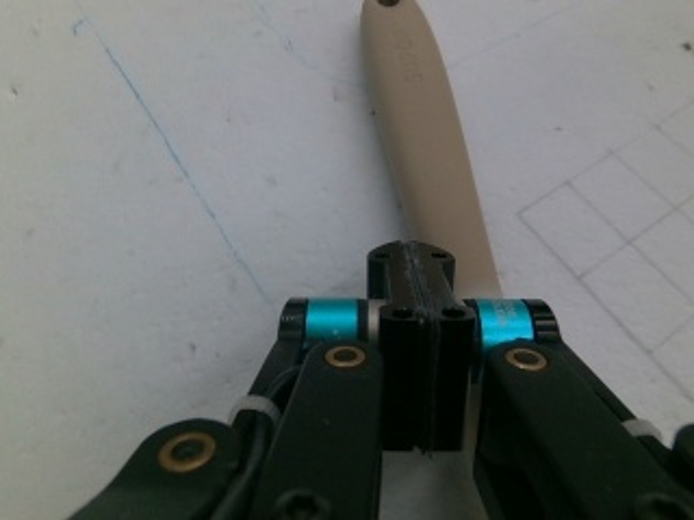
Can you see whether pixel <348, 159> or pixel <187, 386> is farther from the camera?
Pixel <348, 159>

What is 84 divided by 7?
84 divided by 7 is 12.

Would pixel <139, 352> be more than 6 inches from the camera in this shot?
No

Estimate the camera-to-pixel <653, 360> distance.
4.4 inches

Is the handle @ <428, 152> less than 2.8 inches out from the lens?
No

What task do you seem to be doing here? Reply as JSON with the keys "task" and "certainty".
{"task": "reaching for or handling a long utensil-like item on a white surface", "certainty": "low"}

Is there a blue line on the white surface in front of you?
Yes, a thin blue line runs across the left part of the surface.

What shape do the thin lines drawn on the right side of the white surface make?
They make a grid of four-sided cells.

